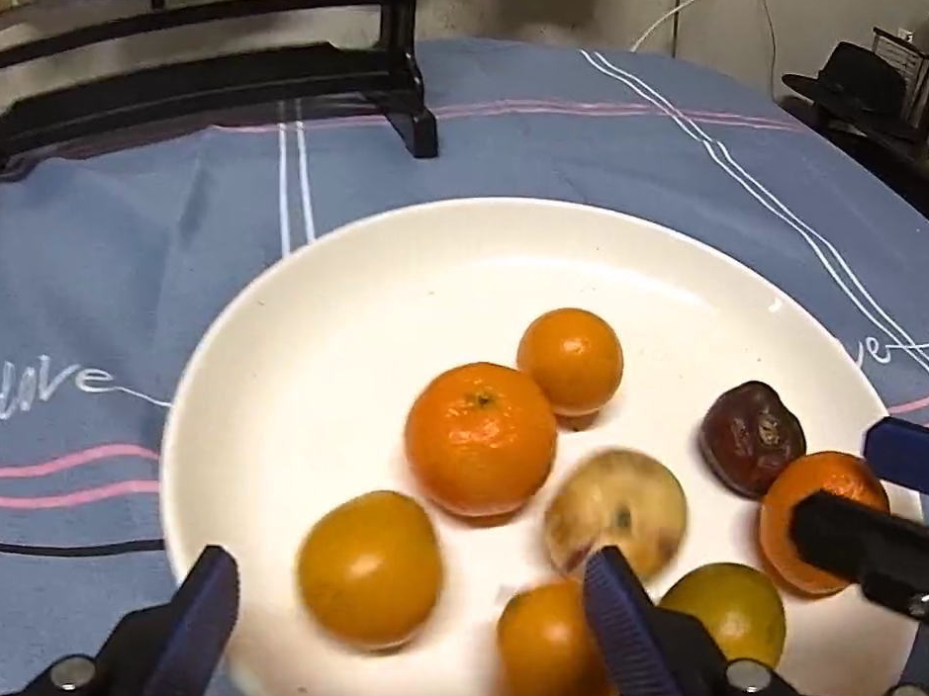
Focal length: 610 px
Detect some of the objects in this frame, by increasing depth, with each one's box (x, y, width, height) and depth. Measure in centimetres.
1. beige round fruit: [660, 563, 126, 105]; 12.5 cm
2. beige round fruit: [296, 490, 147, 160]; 13.6 cm
3. beige round fruit: [543, 449, 145, 131]; 15.6 cm
4. orange fruit: [404, 363, 153, 155]; 16.4 cm
5. dark purple fruit: [698, 382, 109, 117]; 18.3 cm
6. orange fruit: [516, 307, 107, 111]; 19.0 cm
7. black hat: [782, 43, 124, 77]; 84.0 cm

